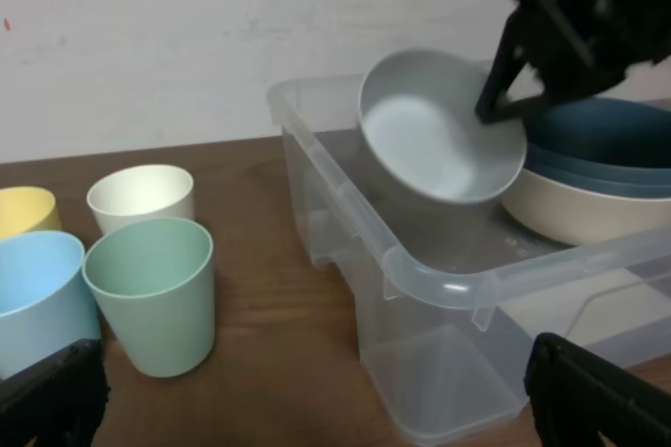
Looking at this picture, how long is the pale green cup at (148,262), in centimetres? 10.1 centimetres
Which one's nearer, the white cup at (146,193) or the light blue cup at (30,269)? the light blue cup
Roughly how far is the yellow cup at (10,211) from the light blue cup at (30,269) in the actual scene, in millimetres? 74 millimetres
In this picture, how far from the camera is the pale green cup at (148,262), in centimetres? 30.8 centimetres
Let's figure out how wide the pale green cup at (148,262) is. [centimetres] 6.7 centimetres
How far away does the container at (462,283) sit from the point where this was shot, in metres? 0.163 metres
